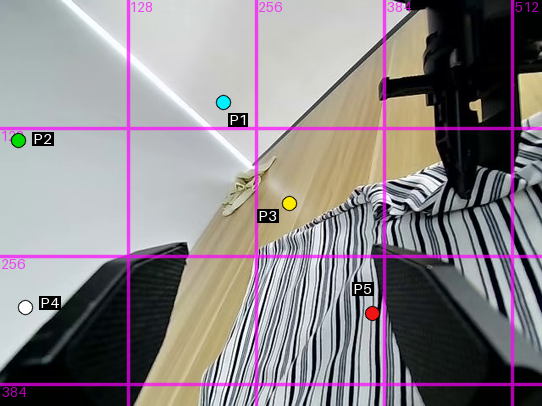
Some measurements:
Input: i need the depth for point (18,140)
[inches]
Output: approximately 25.2 inches
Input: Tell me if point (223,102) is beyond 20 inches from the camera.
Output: yes
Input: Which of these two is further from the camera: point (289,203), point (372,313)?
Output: point (289,203)
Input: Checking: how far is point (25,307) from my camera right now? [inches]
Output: approximately 22.0 inches
